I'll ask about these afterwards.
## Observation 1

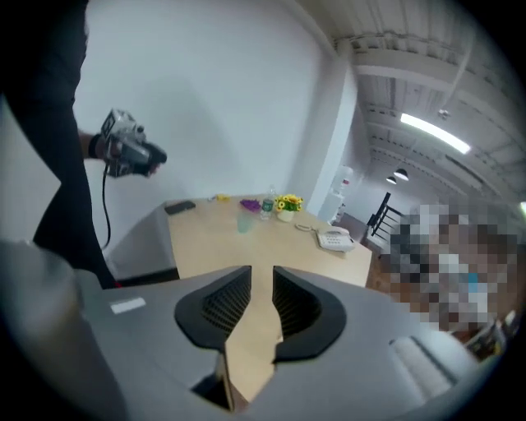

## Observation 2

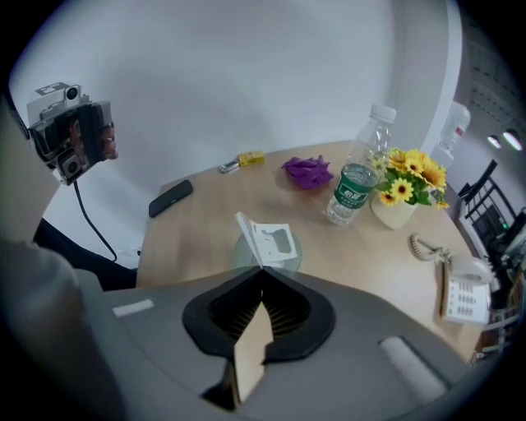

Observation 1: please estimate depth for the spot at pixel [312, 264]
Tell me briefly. It's roughly 50.0 cm from the lens.
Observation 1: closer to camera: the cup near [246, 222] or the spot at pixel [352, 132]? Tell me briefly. I'd say the cup near [246, 222].
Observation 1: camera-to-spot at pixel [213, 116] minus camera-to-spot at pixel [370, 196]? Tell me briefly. -346.5 cm, approximately.
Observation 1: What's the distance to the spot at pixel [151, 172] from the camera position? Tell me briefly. 25.8 cm or so.
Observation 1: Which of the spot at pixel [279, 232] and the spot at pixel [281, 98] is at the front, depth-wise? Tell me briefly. Closer: the spot at pixel [279, 232]
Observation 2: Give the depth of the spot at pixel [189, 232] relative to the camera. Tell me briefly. It's 28.2 cm away.
